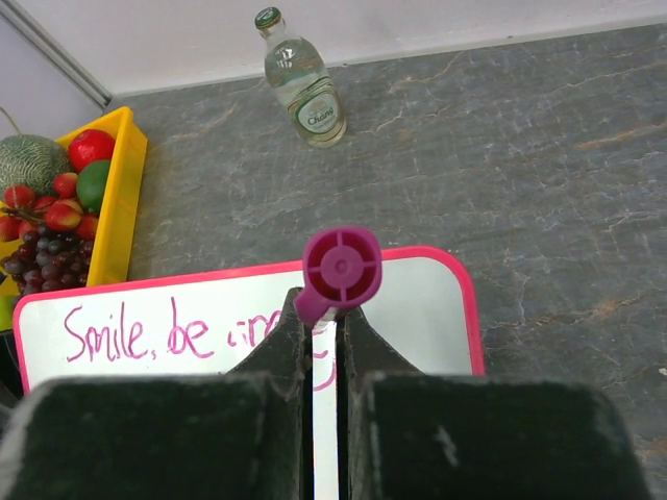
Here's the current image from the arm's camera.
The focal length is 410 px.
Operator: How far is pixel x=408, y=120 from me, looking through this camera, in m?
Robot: ~0.491 meters
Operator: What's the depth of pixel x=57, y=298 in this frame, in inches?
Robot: ~12.0 inches
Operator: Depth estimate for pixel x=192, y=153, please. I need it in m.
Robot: ~0.620 meters
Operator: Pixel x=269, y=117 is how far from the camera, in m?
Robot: ~0.593 meters
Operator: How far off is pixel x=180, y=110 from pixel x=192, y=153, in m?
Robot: ~0.124 meters
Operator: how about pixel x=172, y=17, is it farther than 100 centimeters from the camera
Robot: no
